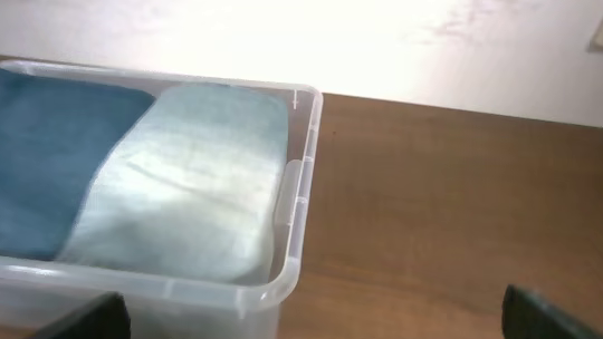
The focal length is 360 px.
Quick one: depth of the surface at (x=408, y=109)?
Approximately 25.7 inches.
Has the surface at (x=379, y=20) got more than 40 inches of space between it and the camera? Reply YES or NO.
NO.
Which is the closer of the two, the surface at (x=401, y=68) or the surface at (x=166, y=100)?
The surface at (x=166, y=100), it seems.
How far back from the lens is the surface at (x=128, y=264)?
10.0 inches, roughly.
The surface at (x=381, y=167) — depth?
Somewhere near 20.4 inches.
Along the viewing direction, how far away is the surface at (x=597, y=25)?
About 21.7 inches from the camera.
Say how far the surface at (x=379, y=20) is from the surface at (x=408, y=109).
Close to 6.3 inches.
